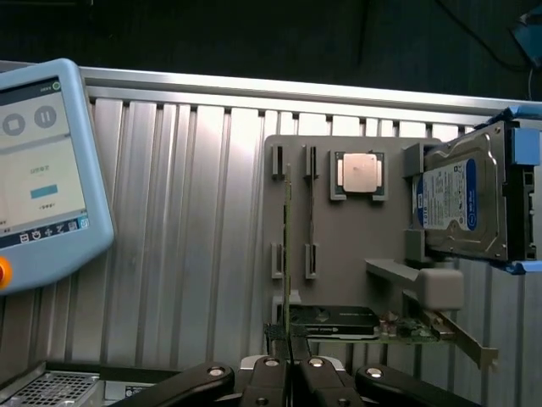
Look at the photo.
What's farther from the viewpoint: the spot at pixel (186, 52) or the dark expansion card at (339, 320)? Of the spot at pixel (186, 52) and the dark expansion card at (339, 320), the more remote from the camera is the spot at pixel (186, 52).
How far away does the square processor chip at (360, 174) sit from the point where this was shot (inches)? Seen from the camera, the square processor chip at (360, 174) lies at a depth of 14.5 in.
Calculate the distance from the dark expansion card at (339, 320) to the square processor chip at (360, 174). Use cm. Straight-line distance, the dark expansion card at (339, 320) to the square processor chip at (360, 174): 15.7 cm.
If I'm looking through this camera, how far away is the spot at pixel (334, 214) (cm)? The spot at pixel (334, 214) appears at a camera distance of 37.7 cm.
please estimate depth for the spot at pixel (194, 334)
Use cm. The z-distance from the camera to the spot at pixel (194, 334) is 37.3 cm.
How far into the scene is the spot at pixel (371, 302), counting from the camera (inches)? The spot at pixel (371, 302) has a depth from the camera of 14.7 in.
